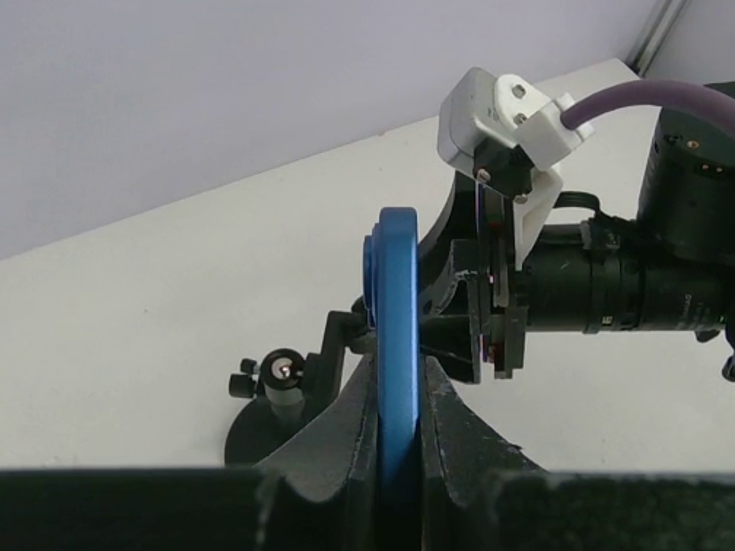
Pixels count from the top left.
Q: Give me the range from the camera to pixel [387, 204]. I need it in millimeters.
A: approximately 639 millimeters
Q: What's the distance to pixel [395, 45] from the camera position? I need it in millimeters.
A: approximately 607 millimeters
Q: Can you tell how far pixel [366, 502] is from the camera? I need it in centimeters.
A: approximately 7 centimeters
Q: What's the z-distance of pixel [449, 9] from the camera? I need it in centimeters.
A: approximately 60 centimeters
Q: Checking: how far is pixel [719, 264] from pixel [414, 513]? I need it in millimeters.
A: approximately 217 millimeters
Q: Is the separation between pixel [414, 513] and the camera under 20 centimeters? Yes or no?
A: yes
